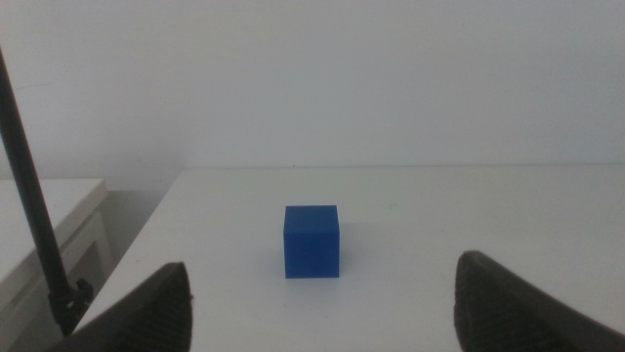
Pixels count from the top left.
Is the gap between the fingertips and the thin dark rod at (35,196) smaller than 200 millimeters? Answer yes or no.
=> no
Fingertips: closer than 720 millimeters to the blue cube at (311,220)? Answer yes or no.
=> yes
